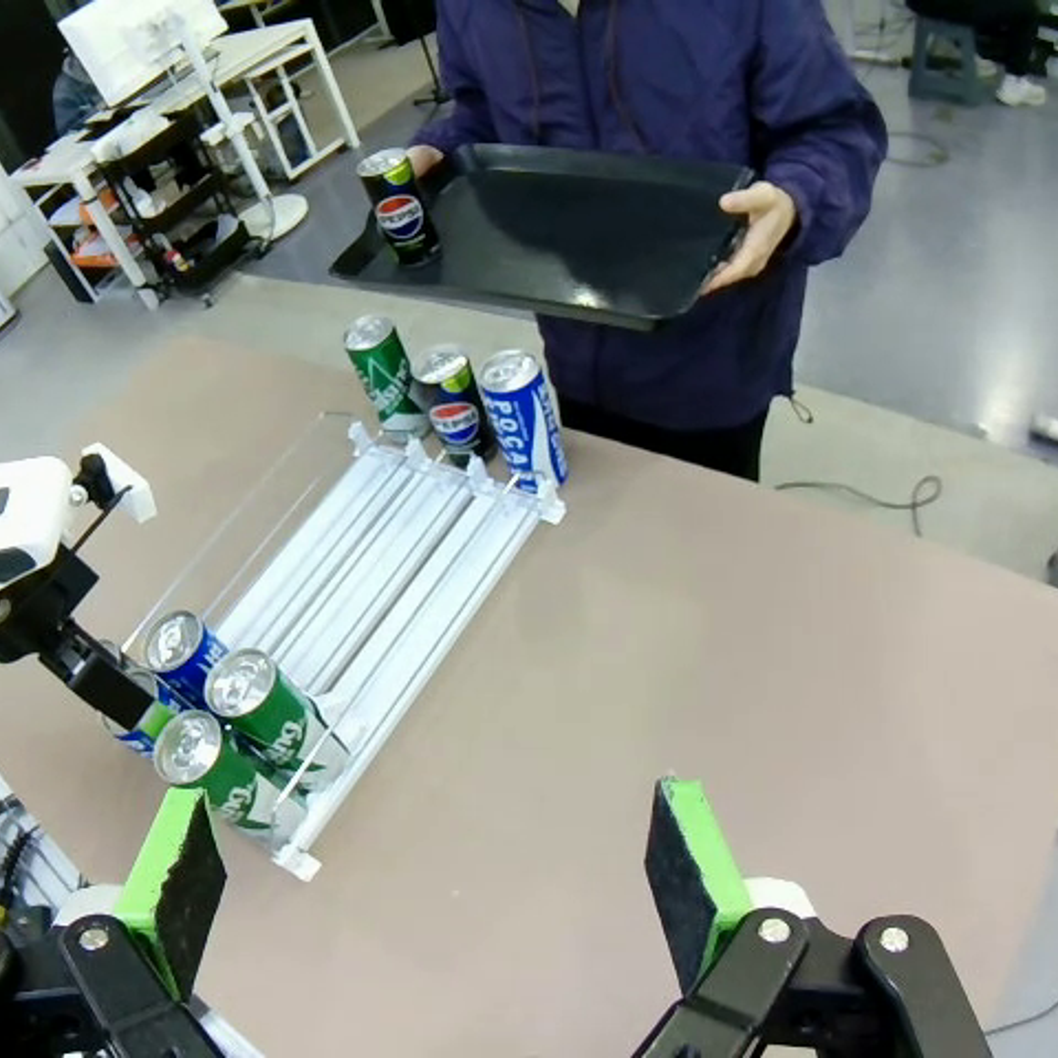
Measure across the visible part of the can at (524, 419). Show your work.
Physical span ≈ 4.9 cm
Opposite edges: (494, 428), (551, 412)
Span in the image = sqrt((551 - 494)^2 + (428 - 412)^2) = 59 px
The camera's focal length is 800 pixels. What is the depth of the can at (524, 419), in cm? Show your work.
Depth = focal length * physical span / span in the image = 800 * 4.9 / 59 = 66.4 cm
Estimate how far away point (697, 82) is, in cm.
55.1
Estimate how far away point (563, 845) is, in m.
0.538
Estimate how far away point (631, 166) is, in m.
0.610
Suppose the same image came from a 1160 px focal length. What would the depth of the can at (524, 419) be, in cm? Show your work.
Depth = focal length * physical span / span in the image = 1160 * 4.9 / 59 = 96.3 cm
